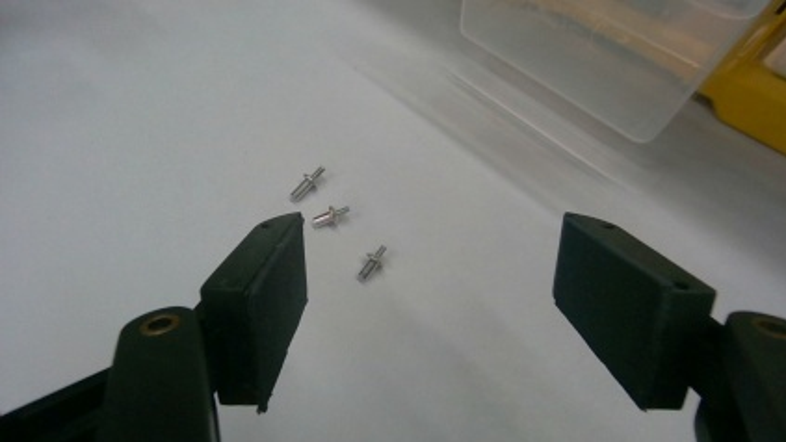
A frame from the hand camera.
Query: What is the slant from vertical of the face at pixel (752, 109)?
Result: around 0 deg
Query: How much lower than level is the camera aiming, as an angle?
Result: around 60 deg
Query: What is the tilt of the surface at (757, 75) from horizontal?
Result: around 19 deg
